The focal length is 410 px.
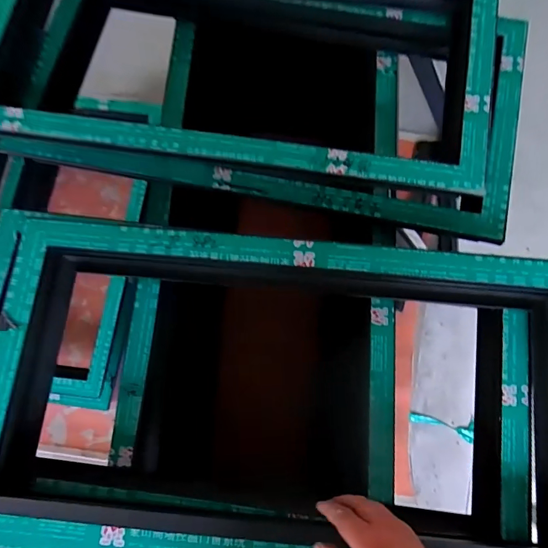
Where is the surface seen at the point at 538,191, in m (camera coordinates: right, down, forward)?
(1.121, -0.332, 1.749)

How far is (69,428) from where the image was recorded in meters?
1.327

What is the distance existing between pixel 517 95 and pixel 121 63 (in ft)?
4.295

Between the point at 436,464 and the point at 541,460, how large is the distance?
30.17 inches

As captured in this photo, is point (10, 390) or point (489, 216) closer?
point (10, 390)

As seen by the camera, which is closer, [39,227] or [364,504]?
[364,504]

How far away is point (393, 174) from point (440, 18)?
15.77 inches

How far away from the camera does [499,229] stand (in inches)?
27.99

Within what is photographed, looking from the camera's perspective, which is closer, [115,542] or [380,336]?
[115,542]

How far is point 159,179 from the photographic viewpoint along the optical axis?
0.830 m

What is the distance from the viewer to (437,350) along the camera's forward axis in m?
1.397

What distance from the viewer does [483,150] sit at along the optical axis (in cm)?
69.6

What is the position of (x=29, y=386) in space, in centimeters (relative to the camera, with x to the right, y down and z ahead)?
(-36.7, 17.6, 62.7)

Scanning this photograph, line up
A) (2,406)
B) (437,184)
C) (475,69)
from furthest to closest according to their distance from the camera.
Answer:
(475,69)
(437,184)
(2,406)

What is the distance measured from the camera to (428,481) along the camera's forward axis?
3.998 ft

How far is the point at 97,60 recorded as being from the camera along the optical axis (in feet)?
5.117

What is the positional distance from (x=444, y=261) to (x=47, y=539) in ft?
2.234

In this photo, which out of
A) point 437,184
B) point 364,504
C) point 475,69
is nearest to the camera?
point 364,504

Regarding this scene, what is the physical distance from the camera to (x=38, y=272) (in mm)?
671

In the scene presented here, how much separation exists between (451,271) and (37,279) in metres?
0.635

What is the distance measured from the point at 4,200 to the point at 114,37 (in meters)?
0.654

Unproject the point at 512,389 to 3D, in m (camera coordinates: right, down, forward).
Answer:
(0.383, 0.186, 0.613)

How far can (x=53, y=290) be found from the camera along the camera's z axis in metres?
0.697
